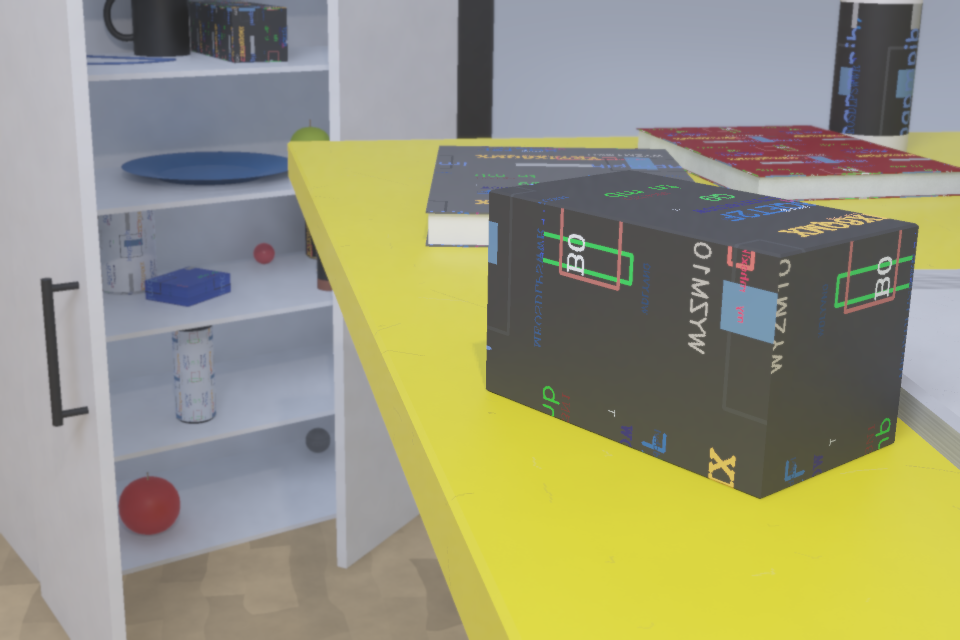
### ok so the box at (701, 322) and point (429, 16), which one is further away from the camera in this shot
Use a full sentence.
Of the box at (701, 322) and point (429, 16), the one farther from the camera is point (429, 16).

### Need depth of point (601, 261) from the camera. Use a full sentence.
Point (601, 261) appears at a camera distance of 0.401 meters.

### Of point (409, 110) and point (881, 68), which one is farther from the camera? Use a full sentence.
Of the pair point (881, 68) and point (409, 110), the one farther out is point (409, 110).

